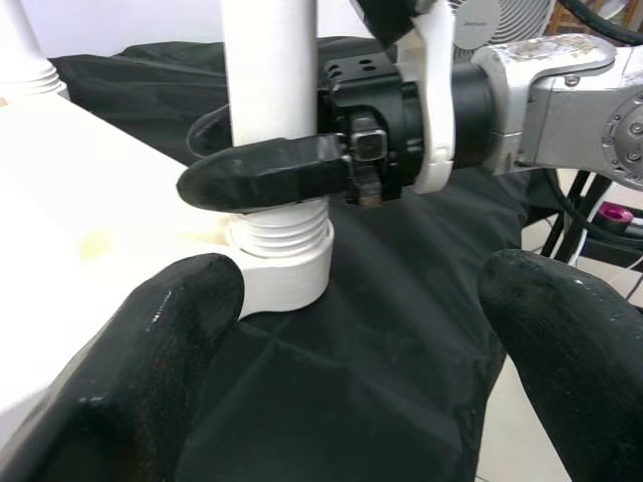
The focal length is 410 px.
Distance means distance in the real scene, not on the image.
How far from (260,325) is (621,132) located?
0.180m

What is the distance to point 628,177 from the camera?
0.557 feet

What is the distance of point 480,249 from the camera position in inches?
10.33

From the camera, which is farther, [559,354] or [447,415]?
[447,415]

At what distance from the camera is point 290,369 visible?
0.611ft

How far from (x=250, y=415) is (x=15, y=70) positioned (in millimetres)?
359

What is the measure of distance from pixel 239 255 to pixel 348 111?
8.2 centimetres

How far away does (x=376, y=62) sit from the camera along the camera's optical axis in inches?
6.64

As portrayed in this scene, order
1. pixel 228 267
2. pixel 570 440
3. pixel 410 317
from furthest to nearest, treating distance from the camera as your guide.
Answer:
pixel 410 317 > pixel 228 267 > pixel 570 440

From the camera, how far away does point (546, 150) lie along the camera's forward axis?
17.7cm

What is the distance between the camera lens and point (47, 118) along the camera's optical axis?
31.7cm

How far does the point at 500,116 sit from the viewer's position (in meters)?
0.170

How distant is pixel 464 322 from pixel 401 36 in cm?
13.9

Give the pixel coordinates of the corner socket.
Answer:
[285, 281]

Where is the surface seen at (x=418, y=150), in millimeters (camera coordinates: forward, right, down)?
(161, 37, -36)

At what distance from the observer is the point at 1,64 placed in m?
0.337

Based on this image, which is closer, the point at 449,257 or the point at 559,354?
the point at 559,354

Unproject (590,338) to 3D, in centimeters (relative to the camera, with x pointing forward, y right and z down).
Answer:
(6.5, 4.2, 1.6)
